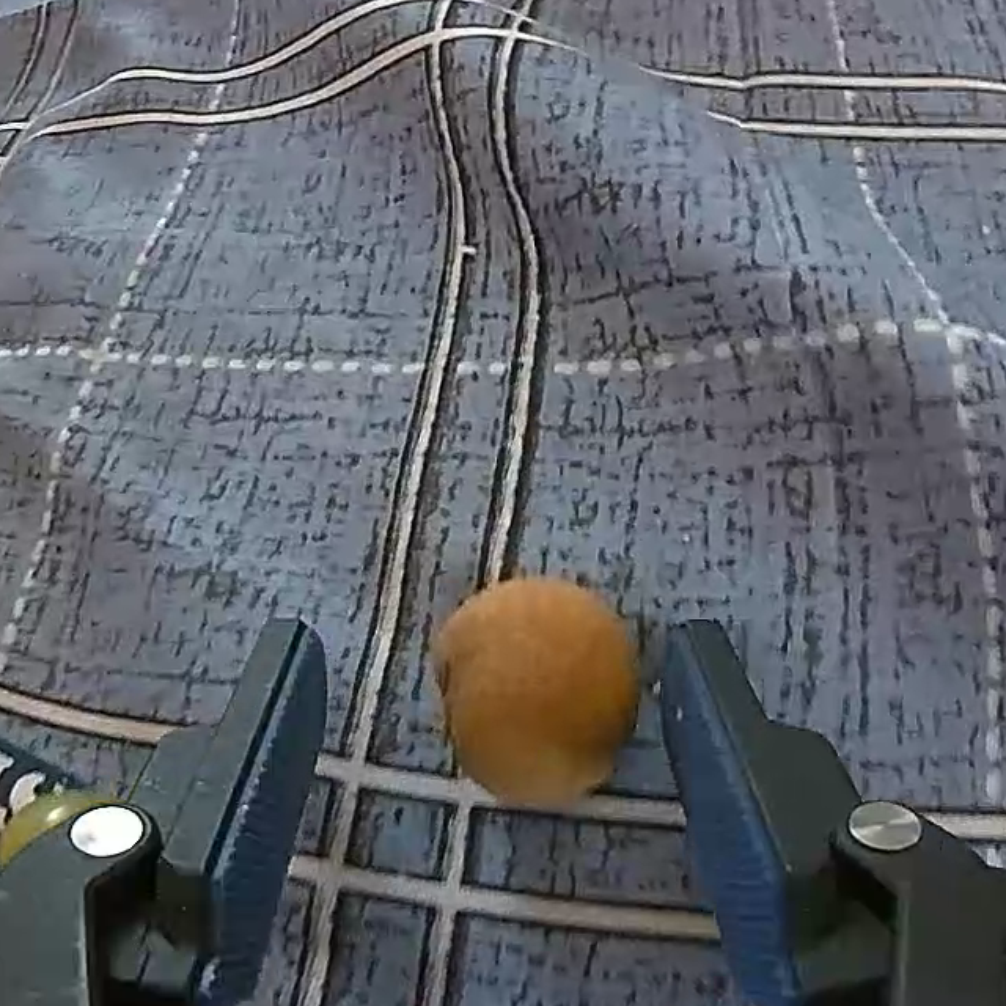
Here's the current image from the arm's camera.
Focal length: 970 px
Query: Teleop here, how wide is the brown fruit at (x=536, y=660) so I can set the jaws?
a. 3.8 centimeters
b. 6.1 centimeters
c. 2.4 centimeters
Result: c
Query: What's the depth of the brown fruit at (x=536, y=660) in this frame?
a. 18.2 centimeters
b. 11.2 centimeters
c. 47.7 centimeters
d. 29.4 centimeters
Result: b
